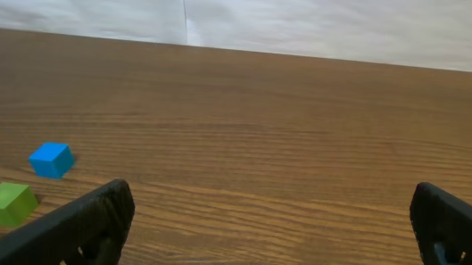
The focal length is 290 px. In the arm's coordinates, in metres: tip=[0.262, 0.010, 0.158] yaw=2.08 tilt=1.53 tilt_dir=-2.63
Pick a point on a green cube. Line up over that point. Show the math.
Green cube: pixel (10, 201)
Going straight down, the gripper lands: below the image
Offset right in the image ≈ -0.223 m
Offset up in the image ≈ 0.103 m
Image right, in the arm's axes = (cos(yaw), sin(yaw)) = (cos(2.08), sin(2.08)) = (-0.487, 0.873)
Image up, in the arm's axes = (-sin(yaw), cos(yaw)) = (-0.873, -0.487)
Move = offset right * image right + offset up * image up = -0.223 * (-0.487, 0.873) + 0.103 * (-0.873, -0.487) = (0.019, -0.245) m
New position = tip + move = (0.262, 0.010) + (0.019, -0.245) = (0.281, -0.235) m
Length of the move = sqrt(0.019^2 + (-0.245)^2) = 0.246 m
Lined up before moving (within 0.02 m)? 0.246 >= 0.02, so no
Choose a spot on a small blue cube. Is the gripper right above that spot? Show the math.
Small blue cube: pixel (52, 161)
Going straight down, the gripper lands: below the image
Offset right in the image ≈ -0.221 m
Offset up in the image ≈ 0.154 m
Image right, in the arm's axes = (cos(yaw), sin(yaw)) = (cos(2.08), sin(2.08)) = (-0.487, 0.873)
Image up, in the arm's axes = (-sin(yaw), cos(yaw)) = (-0.873, -0.487)
Move = offset right * image right + offset up * image up = -0.221 * (-0.487, 0.873) + 0.154 * (-0.873, -0.487) = (-0.027, -0.268) m
New position = tip + move = (0.262, 0.010) + (-0.027, -0.268) = (0.235, -0.258) m
Length of the move = sqrt((-0.027)^2 + (-0.268)^2) = 0.269 m
Lined up (within 0.02 m)? 0.269 >= 0.02, so no
